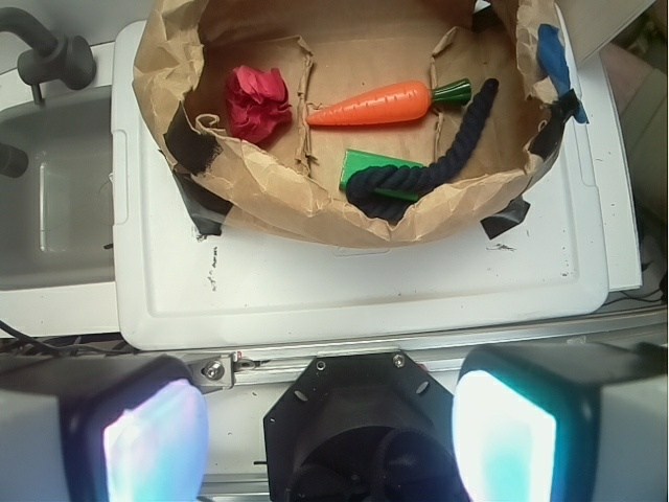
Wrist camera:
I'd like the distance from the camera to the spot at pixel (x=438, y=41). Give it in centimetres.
29.0 cm
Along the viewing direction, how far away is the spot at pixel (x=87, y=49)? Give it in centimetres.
29.6 cm
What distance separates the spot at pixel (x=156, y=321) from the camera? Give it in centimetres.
27.7 cm
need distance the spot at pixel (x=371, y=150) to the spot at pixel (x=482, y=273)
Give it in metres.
0.136 m
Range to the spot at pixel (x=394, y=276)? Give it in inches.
11.0 in
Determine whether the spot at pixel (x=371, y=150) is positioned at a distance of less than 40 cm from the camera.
yes
